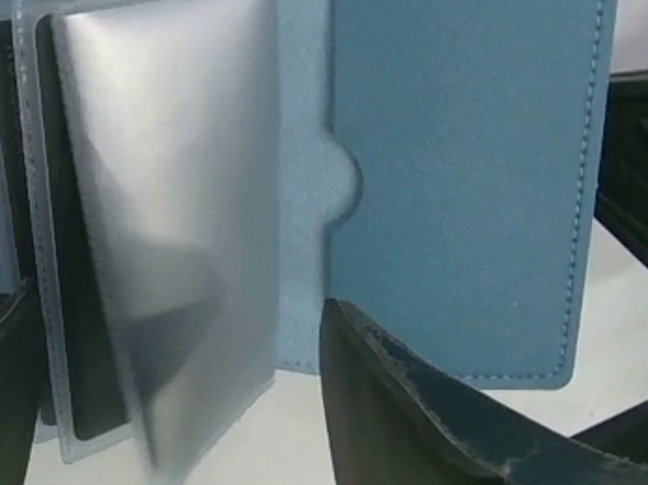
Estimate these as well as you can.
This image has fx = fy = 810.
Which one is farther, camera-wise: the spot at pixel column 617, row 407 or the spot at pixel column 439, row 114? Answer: Out of the spot at pixel column 617, row 407 and the spot at pixel column 439, row 114, the one further from the camera is the spot at pixel column 617, row 407.
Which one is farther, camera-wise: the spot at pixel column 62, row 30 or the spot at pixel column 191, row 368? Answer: Out of the spot at pixel column 62, row 30 and the spot at pixel column 191, row 368, the one further from the camera is the spot at pixel column 191, row 368.
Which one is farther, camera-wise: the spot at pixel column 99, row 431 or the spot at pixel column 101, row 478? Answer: Out of the spot at pixel column 99, row 431 and the spot at pixel column 101, row 478, the one further from the camera is the spot at pixel column 101, row 478.
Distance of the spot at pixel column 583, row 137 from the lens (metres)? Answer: In camera coordinates, the spot at pixel column 583, row 137 has a depth of 0.182 m.
